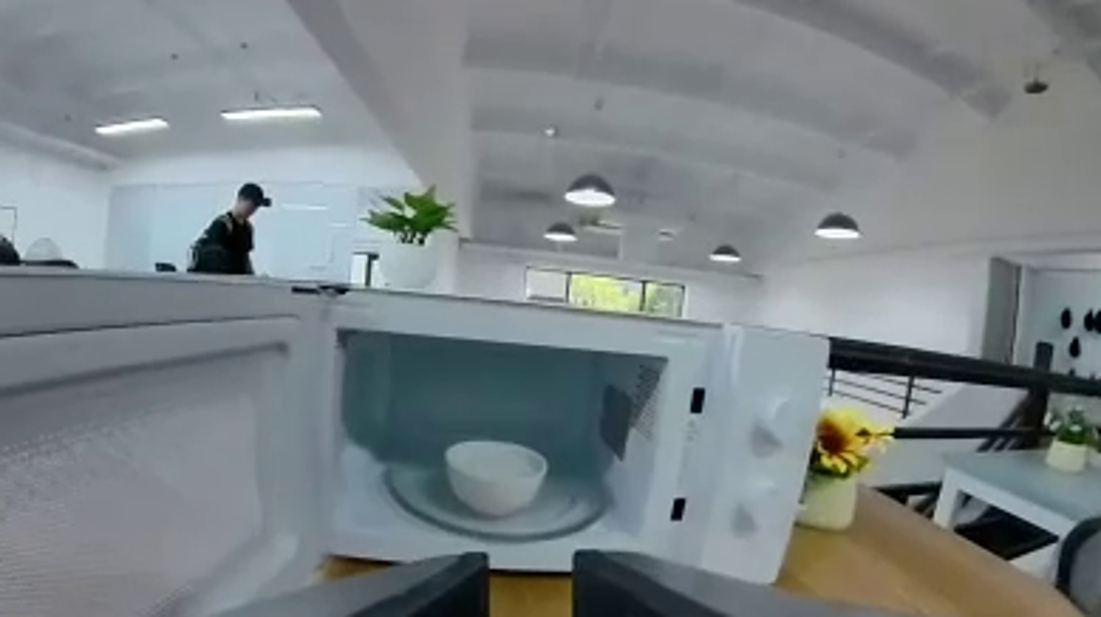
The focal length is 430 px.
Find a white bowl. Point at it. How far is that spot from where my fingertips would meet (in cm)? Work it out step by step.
Where the fingertips would meet: pixel (558, 547), depth ≈ 11.0 cm
White bowl: pixel (499, 479), depth ≈ 38.6 cm
Ahead = object depth - fingertip depth = 38.6 - 11.0 = 27.6 cm
Right of the fingertips ≈ -3.6 cm
Down from the fingertips ≈ 6.6 cm
Straight-line distance = sqrt(ahead^2 + right^2 + down^2) = sqrt(27.6^2 + (-3.6)^2 + 6.6^2) = 28.6 cm
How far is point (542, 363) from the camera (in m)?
0.60
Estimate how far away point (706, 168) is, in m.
5.09
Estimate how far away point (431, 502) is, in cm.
40.0
